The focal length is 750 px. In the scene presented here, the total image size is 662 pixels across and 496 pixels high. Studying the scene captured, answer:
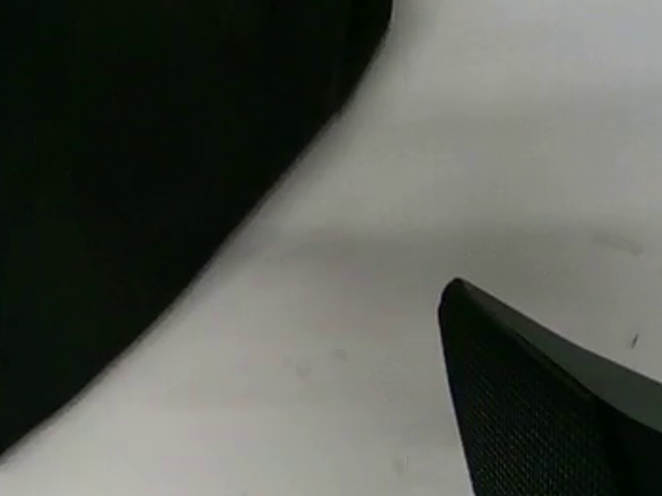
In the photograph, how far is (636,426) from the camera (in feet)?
0.267

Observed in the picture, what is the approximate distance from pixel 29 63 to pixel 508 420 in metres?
0.198

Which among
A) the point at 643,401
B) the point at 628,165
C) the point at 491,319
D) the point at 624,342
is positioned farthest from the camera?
the point at 624,342

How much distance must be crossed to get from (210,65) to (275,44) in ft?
0.074

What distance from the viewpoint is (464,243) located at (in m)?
0.251

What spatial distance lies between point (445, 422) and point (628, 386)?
0.191 metres

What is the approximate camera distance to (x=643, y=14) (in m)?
0.216

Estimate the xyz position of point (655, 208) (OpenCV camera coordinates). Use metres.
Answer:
(0.099, -0.012, 0.239)

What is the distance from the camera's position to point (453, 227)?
250 mm

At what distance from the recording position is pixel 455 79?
230 millimetres

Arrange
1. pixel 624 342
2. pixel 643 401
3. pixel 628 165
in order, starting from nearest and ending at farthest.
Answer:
pixel 643 401, pixel 628 165, pixel 624 342

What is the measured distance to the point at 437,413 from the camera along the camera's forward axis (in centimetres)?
28.0

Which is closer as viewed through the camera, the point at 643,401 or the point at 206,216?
the point at 643,401

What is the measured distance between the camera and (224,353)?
0.923 feet

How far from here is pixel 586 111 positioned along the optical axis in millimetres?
229

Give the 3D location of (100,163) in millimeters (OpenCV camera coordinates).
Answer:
(-81, -29, 252)

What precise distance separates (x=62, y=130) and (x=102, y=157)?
0.055 feet

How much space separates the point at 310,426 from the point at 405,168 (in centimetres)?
11.0

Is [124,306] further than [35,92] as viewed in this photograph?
Yes

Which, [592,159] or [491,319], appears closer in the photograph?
[491,319]

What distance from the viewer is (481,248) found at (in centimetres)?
25.2

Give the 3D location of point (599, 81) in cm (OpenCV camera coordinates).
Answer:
(7.9, -4.9, 22.5)

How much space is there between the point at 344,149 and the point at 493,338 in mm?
132
